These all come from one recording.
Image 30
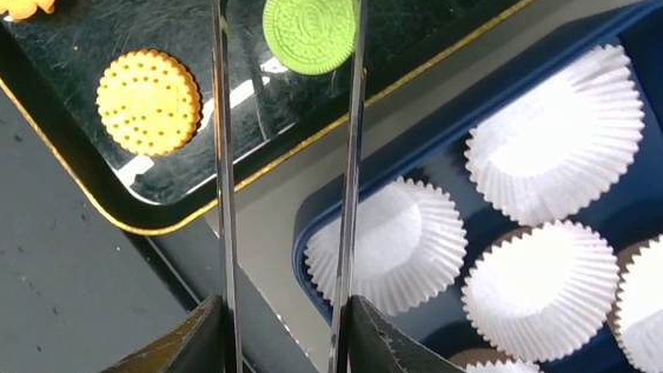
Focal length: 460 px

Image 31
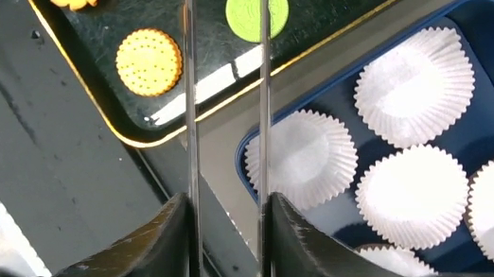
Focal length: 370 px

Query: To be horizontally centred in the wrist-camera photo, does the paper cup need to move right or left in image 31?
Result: left
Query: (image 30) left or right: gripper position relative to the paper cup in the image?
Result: left
